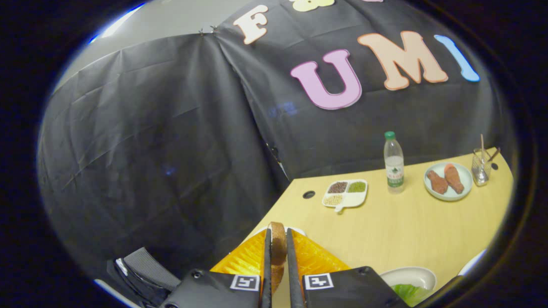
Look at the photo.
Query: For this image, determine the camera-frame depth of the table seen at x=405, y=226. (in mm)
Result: 281 mm.
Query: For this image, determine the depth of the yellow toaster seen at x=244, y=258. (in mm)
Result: 85 mm.
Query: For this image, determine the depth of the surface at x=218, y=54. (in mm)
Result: 856 mm.
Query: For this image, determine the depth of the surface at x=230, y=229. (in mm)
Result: 778 mm.
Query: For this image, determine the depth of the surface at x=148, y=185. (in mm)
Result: 583 mm.
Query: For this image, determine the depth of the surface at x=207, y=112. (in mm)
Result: 835 mm.
